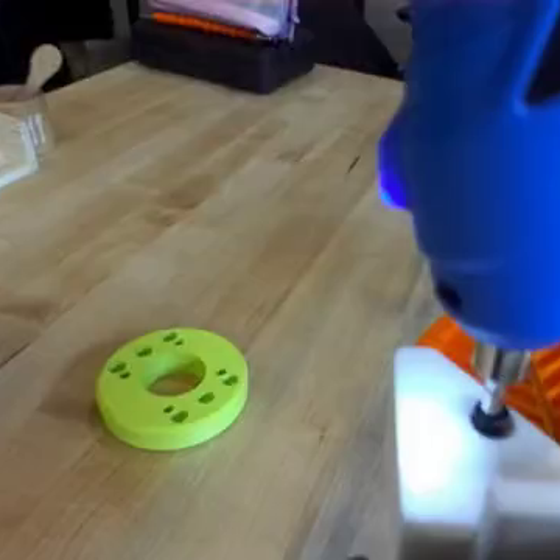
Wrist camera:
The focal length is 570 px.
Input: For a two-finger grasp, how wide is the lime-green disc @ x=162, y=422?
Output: 8.7 cm or so.
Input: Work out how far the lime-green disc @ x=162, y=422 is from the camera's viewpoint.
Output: 31.8 cm, roughly.
